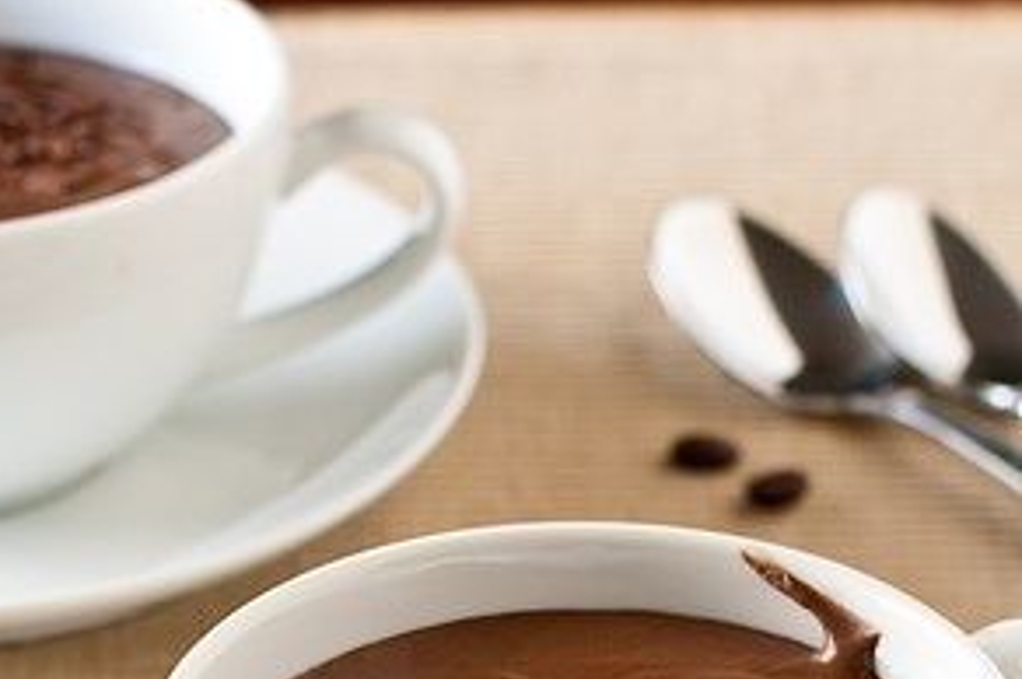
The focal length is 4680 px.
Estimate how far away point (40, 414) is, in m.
0.724
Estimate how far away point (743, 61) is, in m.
0.919
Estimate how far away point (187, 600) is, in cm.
73.1
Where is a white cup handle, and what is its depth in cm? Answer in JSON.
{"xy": [376, 274], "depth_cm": 77.9}
